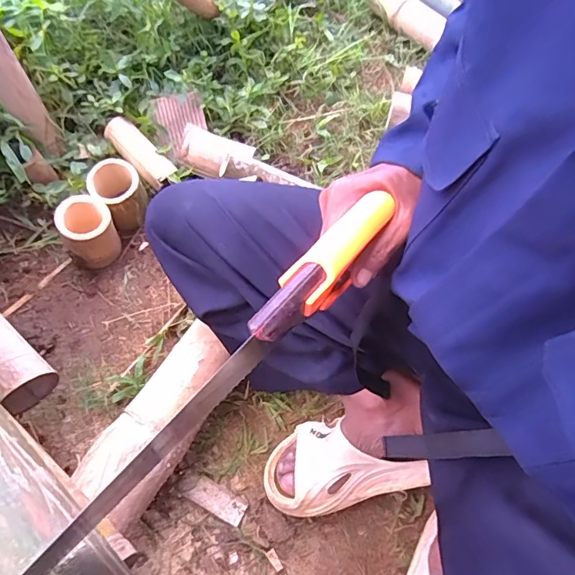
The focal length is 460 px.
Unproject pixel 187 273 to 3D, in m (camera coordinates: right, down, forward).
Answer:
(-0.115, -0.016, 0.531)

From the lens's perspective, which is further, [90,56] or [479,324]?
[90,56]

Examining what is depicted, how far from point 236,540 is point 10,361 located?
1.152 feet

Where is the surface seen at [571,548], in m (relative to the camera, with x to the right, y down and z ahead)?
(0.196, 0.181, 0.319)

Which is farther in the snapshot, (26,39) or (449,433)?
(26,39)

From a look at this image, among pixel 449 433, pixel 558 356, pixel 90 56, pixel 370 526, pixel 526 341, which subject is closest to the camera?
pixel 558 356

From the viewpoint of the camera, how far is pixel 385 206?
0.350 meters

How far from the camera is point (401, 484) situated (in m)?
0.584

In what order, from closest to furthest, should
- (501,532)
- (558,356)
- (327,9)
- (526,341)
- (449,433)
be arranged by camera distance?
1. (558,356)
2. (526,341)
3. (501,532)
4. (449,433)
5. (327,9)

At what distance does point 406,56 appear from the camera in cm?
99.5

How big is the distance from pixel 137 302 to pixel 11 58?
402 millimetres

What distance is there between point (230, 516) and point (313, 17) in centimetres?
96.9

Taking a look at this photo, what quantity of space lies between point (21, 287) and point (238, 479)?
0.465 m

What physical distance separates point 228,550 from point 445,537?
0.301m

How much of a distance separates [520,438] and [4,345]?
1.727 feet

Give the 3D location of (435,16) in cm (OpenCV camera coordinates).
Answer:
(31.2, -56.8, 96.8)

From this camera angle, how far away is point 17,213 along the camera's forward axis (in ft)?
2.594

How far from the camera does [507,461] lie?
0.374 metres

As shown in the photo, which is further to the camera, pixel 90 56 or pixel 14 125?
pixel 90 56

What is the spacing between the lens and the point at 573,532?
321 millimetres

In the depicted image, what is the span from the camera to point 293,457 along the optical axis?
0.623m

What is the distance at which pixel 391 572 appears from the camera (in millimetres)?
597

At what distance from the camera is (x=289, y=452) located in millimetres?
630
